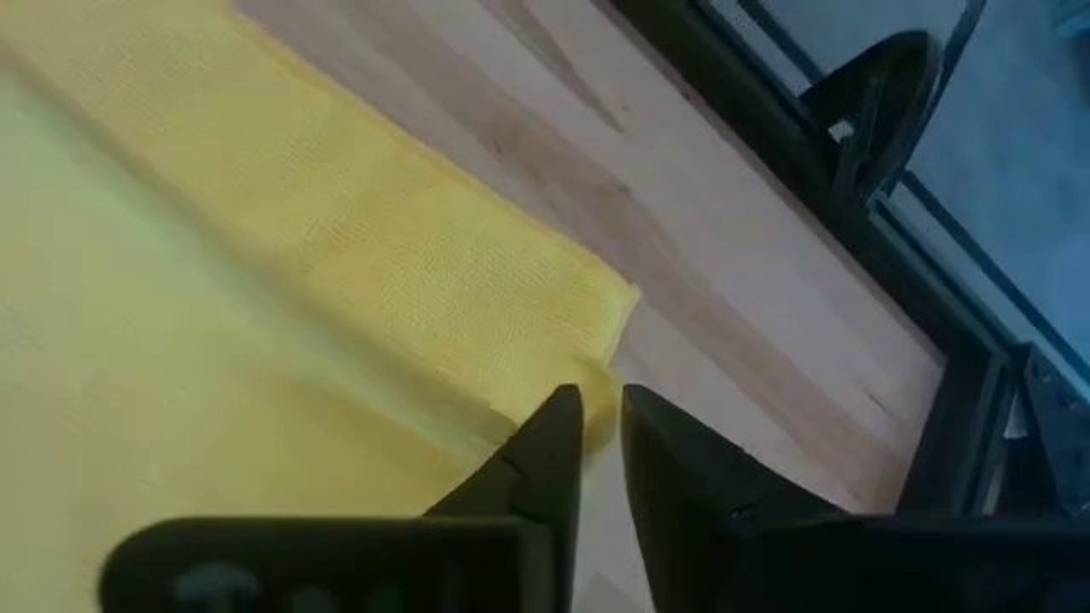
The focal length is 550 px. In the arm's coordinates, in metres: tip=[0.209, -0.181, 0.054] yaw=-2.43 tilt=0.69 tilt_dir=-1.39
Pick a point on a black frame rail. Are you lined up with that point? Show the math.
Black frame rail: pixel (820, 196)
Spot straight below the gripper: (498, 415)
Offset right in the image ≈ 0.143 m
Offset up in the image ≈ 0.096 m
Image right, in the arm's axes = (cos(yaw), sin(yaw)) = (cos(-2.43), sin(-2.43)) = (-0.757, -0.653)
Image up, in the arm's axes = (-sin(yaw), cos(yaw)) = (0.653, -0.757)
Move = offset right × image right + offset up × image up = 0.143 × (-0.757, -0.653) + 0.096 × (0.653, -0.757) = (-0.046, -0.166) m
New position = tip + move = (0.209, -0.181) + (-0.046, -0.166) = (0.163, -0.347) m
Distance to move = √((-0.046)² + (-0.166)²) = 0.172 m
Lined up (within 0.02 m)? 0.172 ≥ 0.02, so no
